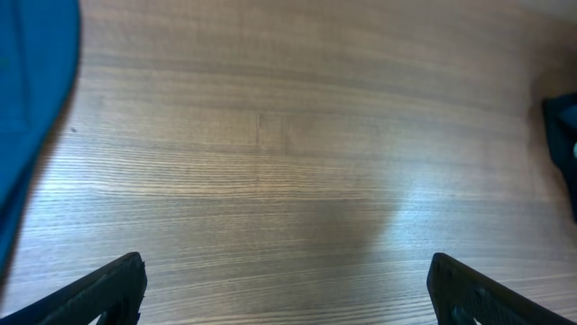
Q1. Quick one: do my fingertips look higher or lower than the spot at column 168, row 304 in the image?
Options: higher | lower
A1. higher

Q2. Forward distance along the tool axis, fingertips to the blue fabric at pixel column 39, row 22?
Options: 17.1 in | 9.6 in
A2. 9.6 in

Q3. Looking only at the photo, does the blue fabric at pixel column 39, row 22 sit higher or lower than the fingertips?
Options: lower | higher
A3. higher

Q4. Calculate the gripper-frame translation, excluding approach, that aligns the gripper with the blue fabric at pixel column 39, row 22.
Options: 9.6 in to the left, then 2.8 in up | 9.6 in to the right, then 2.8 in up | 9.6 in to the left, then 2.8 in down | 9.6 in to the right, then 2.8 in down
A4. 9.6 in to the left, then 2.8 in up

